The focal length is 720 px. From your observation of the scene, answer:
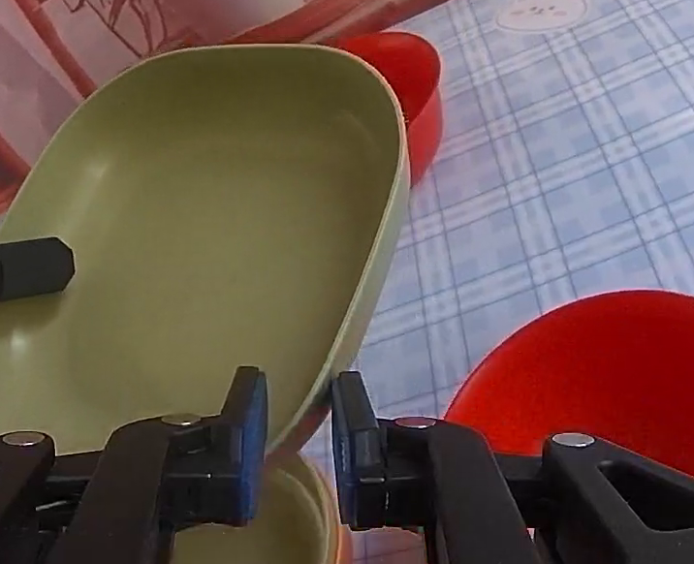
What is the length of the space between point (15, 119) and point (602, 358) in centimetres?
68.0

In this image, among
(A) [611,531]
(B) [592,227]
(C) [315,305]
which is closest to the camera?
(A) [611,531]

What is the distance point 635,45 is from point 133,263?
29.6 centimetres

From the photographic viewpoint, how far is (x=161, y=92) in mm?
224

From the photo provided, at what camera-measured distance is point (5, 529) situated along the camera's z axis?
70 mm

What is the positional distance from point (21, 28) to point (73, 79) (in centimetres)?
8.0

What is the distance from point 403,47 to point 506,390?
0.217 meters

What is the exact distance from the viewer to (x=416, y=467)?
9.7 centimetres

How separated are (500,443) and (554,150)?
0.170m

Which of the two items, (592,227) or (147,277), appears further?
(592,227)

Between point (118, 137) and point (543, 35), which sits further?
point (543, 35)

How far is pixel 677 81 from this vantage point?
1.089ft

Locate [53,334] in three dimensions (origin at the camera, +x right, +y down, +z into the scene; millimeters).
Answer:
(-90, 18, 212)

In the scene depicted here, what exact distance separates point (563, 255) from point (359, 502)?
236 mm

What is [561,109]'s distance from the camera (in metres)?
0.361

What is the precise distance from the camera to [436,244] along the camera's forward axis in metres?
0.350

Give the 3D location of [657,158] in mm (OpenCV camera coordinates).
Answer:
(145, -55, 313)

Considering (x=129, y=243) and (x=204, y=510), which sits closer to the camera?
(x=204, y=510)

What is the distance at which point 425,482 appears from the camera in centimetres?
9.2

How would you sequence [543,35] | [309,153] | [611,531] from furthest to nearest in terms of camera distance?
1. [543,35]
2. [309,153]
3. [611,531]

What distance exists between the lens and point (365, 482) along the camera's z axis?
0.095 metres

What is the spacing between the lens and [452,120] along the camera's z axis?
0.400 metres

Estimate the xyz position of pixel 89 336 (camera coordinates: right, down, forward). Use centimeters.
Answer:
(-7.7, 1.7, 20.9)
